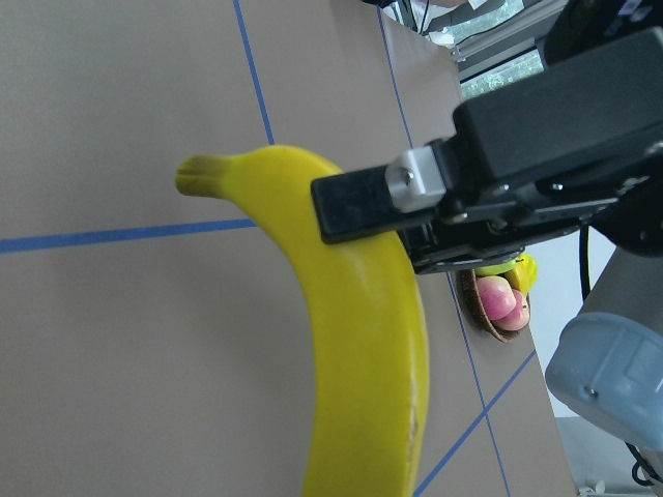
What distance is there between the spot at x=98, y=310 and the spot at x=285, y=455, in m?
about 0.238 m

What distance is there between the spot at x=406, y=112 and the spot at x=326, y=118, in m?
about 0.285 m

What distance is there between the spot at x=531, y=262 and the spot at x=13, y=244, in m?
about 0.892 m

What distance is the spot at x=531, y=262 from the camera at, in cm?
about 97.1 cm

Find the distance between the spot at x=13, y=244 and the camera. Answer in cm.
about 33.7 cm

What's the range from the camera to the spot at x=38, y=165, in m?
about 0.364 m

